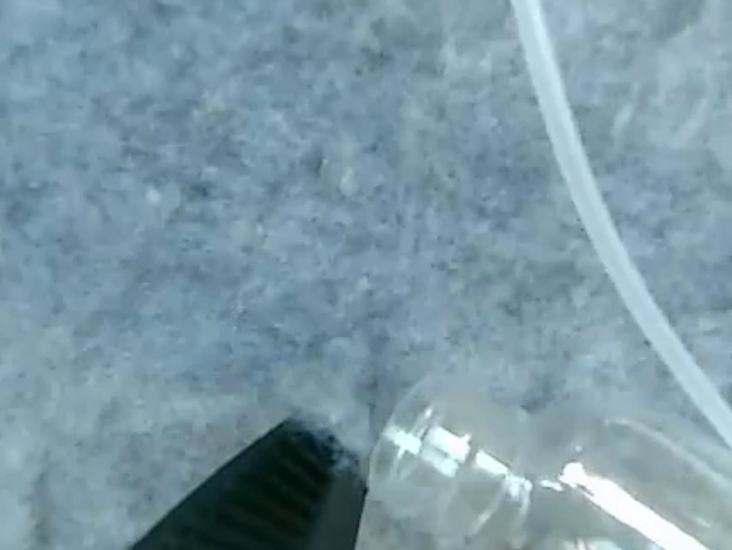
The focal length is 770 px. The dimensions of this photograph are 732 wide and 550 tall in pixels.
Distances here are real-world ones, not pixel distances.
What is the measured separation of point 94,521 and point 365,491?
51 millimetres

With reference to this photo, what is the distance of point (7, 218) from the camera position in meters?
0.122

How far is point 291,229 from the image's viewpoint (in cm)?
12.0

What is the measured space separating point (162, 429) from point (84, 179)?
0.140 ft

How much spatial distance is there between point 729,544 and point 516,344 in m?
0.046

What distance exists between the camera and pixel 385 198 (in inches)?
4.62

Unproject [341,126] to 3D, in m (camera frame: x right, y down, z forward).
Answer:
(-0.004, -0.022, 0.115)

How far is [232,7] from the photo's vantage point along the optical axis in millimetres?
111

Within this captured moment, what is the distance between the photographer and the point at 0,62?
0.116 metres

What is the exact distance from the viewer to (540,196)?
115 mm

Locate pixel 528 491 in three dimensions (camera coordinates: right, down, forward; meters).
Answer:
(0.026, 0.034, 0.120)

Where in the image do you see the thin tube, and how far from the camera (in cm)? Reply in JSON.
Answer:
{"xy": [581, 181], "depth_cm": 11.4}

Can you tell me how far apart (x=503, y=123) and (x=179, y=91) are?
0.157 ft

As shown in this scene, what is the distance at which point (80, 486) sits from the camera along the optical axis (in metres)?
0.135

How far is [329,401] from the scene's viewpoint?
0.419ft
